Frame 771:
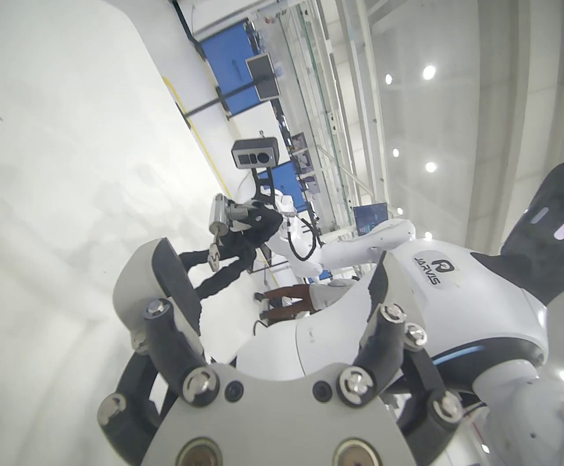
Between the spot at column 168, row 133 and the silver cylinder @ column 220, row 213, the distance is 1.5 ft.
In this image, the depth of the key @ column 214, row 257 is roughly 0.8 ft.
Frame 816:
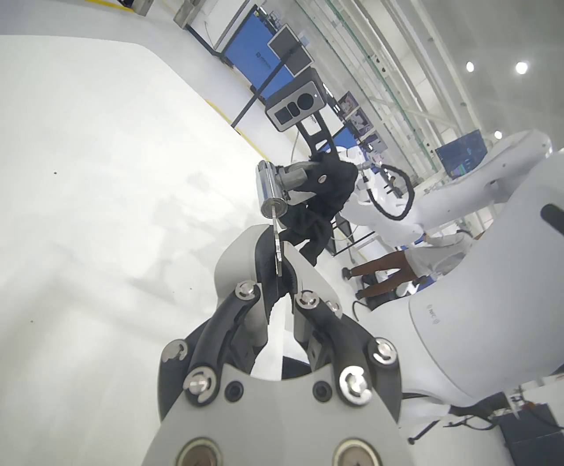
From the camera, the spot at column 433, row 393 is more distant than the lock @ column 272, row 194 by 0.6 ft.
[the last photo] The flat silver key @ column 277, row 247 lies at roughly 0.4 ft from the camera.
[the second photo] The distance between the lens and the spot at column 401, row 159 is 16.8 ft.
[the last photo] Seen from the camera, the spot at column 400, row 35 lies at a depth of 12.0 ft.
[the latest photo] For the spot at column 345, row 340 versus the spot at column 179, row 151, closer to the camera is the spot at column 345, row 340.
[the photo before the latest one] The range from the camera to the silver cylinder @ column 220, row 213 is 0.7 ft.
